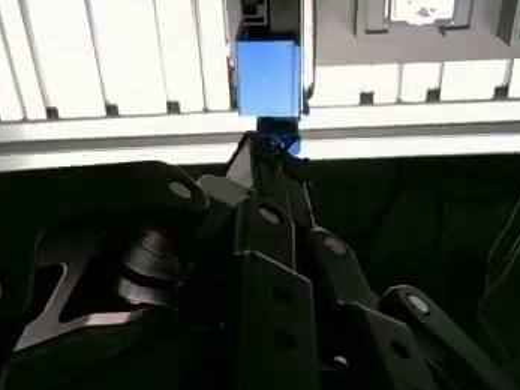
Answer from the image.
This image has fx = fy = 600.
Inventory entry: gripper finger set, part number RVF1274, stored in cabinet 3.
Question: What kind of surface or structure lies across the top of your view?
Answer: It is a pale, brightly lit structure with slots or grooves and a long ledge along its front edge.

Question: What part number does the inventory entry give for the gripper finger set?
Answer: The part number given for the gripper finger set is RVF1274.

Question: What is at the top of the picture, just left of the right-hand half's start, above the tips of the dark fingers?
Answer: A bright blue rectangular block

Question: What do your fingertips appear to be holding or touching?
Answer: A blue piece

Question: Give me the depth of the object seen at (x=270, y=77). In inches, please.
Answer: 8

